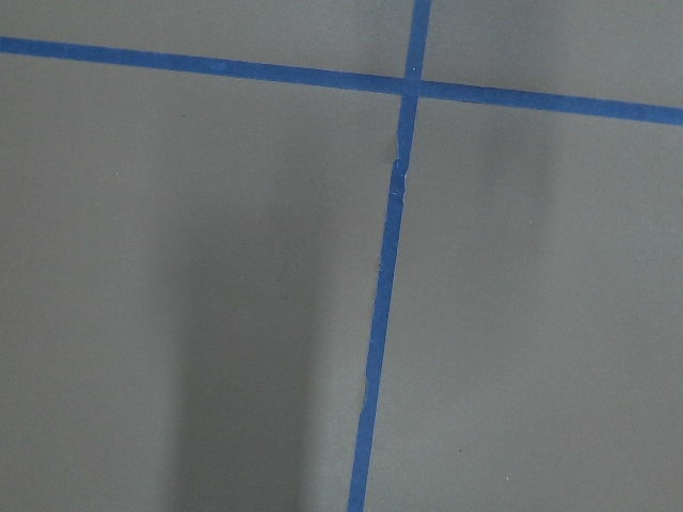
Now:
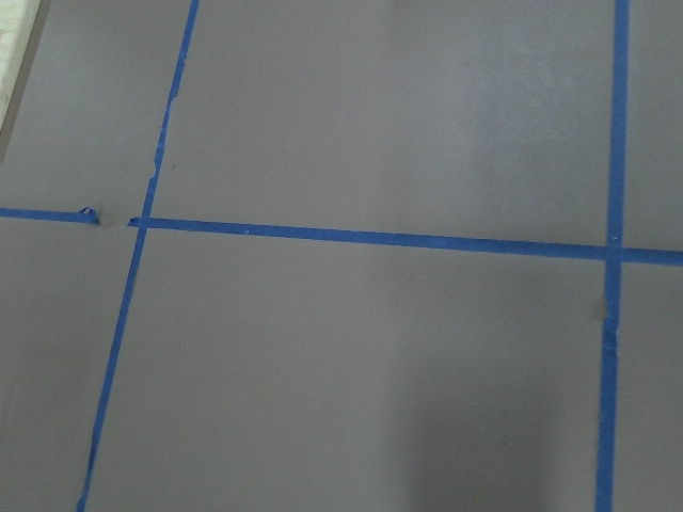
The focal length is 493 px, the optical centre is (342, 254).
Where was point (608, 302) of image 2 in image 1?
[400, 143]
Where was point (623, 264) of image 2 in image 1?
[420, 99]
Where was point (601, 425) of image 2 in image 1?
[381, 273]
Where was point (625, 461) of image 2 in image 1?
[401, 308]
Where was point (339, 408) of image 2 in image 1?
[101, 267]
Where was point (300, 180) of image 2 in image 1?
out of view
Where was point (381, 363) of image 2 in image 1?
[149, 214]
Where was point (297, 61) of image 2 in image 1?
out of view
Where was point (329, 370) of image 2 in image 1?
[86, 224]
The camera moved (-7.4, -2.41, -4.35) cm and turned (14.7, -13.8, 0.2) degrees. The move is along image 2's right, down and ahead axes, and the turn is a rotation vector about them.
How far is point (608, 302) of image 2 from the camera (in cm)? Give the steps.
Same point in image 1: (400, 143)
Lens distortion: small
With the camera's turn undone = (400, 143) rotated by (-14.7, 13.8, -0.2) degrees = (524, 269)
Disparity in x = 524 − 608 = -84 px
Pixels from centre = 524 − 342 = 182 px
Depth = (focal length × move right − pixels from centre × move ahead) / disparity = (493 × (-7.4) − 182 × (-4.35)) / (-84) = (-3648.2 − (-791.7)) / (-84) = -2856.5 / (-84) = 34.0 cm
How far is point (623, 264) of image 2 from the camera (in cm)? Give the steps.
Same point in image 1: (420, 99)
Lens distortion: small
With the camera's turn undone = (420, 99) rotated by (-14.7, 13.8, -0.2) degrees = (542, 225)
Disparity in x = 542 − 623 = -81 px
Pixels from centre = 542 − 342 = 200 px
Depth = (focal length × move right − pixels from centre × move ahead) / disparity = (493 × (-7.4) − 200 × (-4.35)) / (-81) = (-3648.2 − (-870)) / (-81) = -2778.2 / (-81) = 34.3 cm
